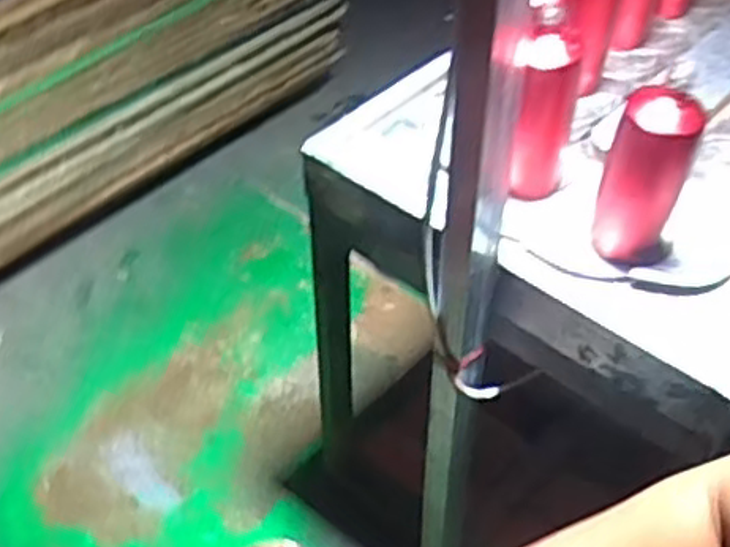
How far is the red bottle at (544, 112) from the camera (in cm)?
104.3
